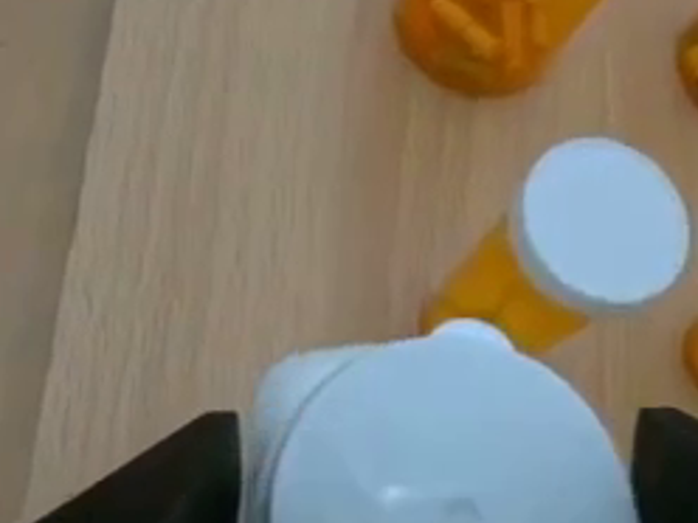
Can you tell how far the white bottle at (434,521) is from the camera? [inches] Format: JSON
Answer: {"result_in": 3.5}
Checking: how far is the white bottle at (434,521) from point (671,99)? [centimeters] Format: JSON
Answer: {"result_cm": 16.3}
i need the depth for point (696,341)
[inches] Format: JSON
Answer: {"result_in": 7.7}
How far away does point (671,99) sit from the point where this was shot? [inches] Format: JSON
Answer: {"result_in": 8.7}
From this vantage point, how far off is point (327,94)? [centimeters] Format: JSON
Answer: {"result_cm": 20.2}
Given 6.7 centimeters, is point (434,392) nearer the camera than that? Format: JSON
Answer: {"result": false}
